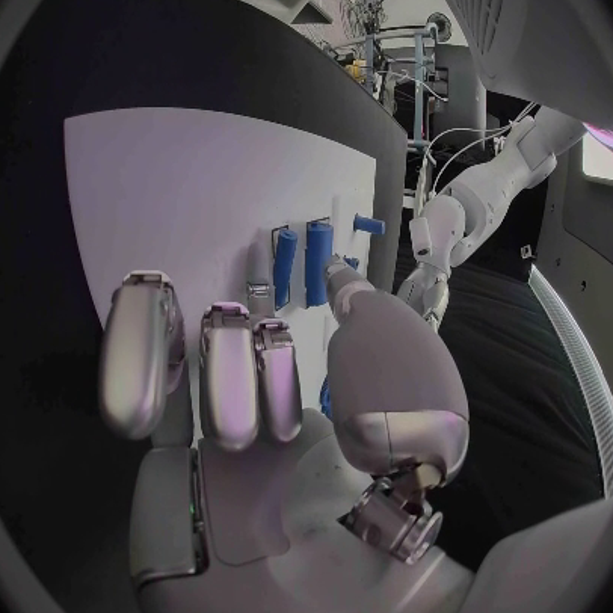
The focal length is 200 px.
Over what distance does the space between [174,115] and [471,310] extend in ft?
6.855

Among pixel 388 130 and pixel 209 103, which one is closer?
pixel 209 103

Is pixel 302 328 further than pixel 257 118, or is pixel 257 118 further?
pixel 302 328

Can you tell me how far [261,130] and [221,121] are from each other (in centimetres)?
3.4

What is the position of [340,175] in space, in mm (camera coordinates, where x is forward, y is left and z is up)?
(221, -41, 125)

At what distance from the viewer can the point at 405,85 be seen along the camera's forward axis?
159.4 centimetres

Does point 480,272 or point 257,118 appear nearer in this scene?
point 257,118

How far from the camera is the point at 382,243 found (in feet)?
1.518

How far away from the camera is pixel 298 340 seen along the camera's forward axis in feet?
0.754

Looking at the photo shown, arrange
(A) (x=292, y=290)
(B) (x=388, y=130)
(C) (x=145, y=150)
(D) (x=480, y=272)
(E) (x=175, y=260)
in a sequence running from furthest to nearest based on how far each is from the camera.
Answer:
(D) (x=480, y=272)
(B) (x=388, y=130)
(A) (x=292, y=290)
(E) (x=175, y=260)
(C) (x=145, y=150)

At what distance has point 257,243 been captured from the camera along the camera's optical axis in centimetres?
14.7

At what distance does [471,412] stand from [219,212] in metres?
1.261

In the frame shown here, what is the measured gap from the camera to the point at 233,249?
0.131m

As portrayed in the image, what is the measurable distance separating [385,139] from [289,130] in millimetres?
320

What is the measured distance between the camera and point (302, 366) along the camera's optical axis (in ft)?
0.842

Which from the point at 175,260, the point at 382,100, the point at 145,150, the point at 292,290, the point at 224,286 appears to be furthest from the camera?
the point at 382,100

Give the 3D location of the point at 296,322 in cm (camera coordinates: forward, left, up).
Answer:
(22.0, 1.1, -1.4)

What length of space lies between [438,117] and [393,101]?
408mm

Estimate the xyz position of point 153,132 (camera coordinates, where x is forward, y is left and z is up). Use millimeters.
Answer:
(68, 76, 69)

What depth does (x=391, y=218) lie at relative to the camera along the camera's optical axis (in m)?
0.497

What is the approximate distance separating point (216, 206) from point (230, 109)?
52 millimetres

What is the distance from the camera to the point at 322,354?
0.300m

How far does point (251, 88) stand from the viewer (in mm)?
105
